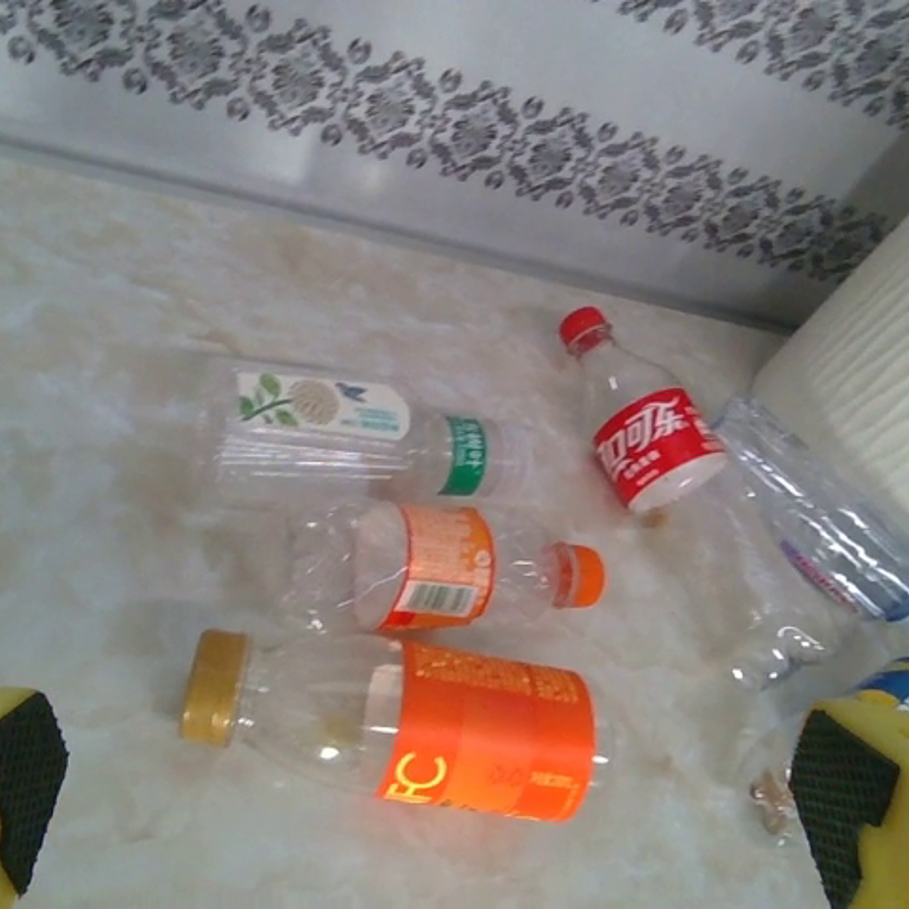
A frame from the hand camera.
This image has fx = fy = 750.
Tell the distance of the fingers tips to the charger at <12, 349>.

There isn't a charger in this view.

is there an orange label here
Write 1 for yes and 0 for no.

1

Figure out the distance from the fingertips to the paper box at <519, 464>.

This photo doesn't show any paper box.

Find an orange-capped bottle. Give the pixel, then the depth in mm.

<423, 569>, 296mm

